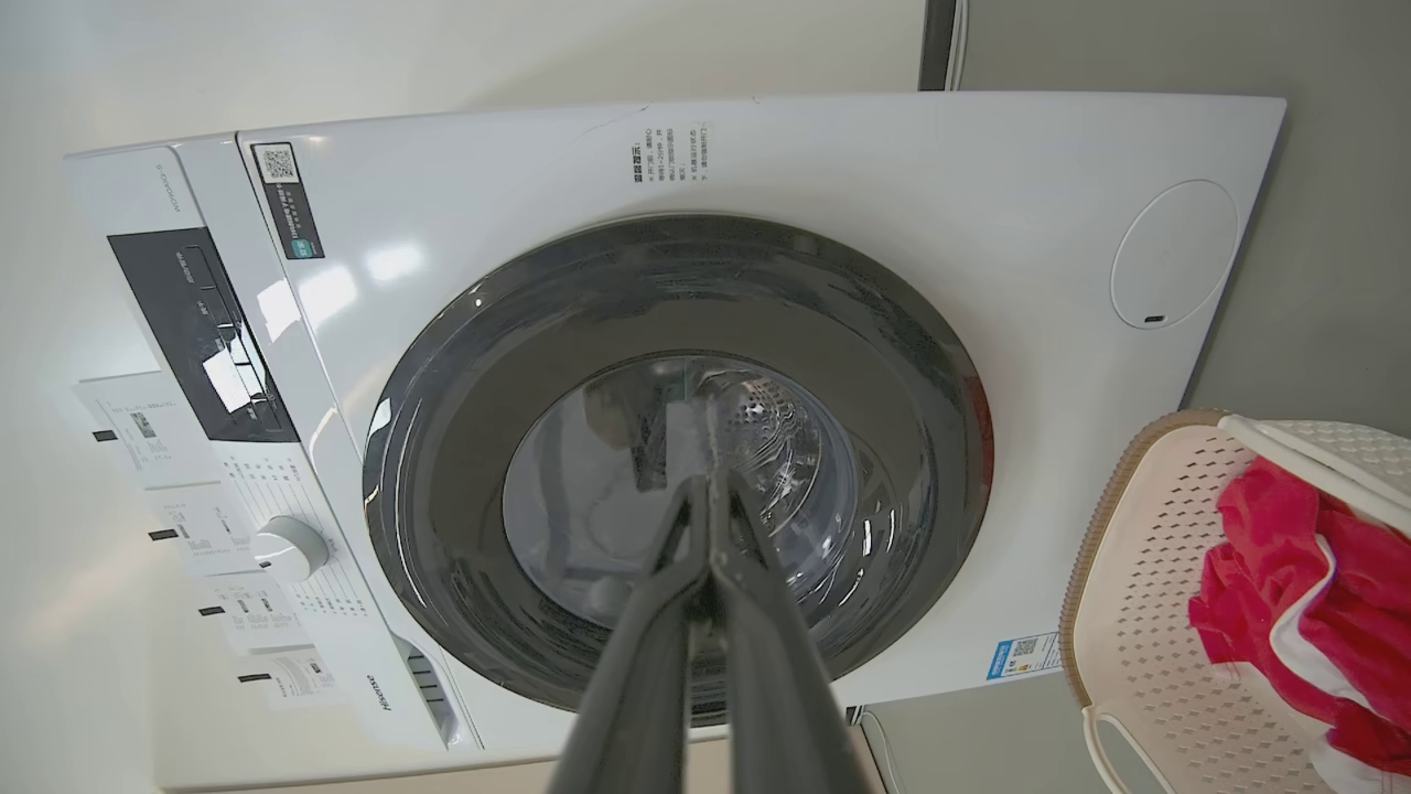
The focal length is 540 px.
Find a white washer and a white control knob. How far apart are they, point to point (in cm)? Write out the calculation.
White washer: pixel (913, 271), depth ≈ 41.3 cm
White control knob: pixel (287, 544), depth ≈ 46.3 cm
Offset across the image ≈ 57.1 cm
Depth offset = 46.3 - 41.3 = 5.0 cm
Total distance = sqrt(offset across the image^2 + depth offset^2) = sqrt(57.1^2 + 5.0^2) = 57.3 cm
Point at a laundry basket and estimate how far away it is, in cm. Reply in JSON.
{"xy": [1217, 737], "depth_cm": 42.0}
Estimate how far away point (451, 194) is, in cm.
35.9
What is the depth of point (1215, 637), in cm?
45.4
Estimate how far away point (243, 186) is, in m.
0.348
